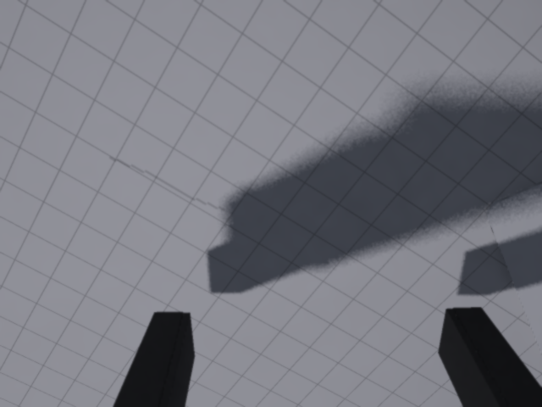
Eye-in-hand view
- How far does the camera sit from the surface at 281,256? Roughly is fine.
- 4 in
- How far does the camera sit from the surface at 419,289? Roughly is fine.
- 4 in
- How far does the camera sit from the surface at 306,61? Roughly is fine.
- 4 in
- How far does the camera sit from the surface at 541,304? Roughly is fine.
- 4 in
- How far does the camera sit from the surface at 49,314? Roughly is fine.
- 5 in
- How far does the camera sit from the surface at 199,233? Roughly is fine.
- 4 in
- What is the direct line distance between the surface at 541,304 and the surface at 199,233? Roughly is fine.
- 3 in
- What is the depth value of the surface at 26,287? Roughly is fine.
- 4 in
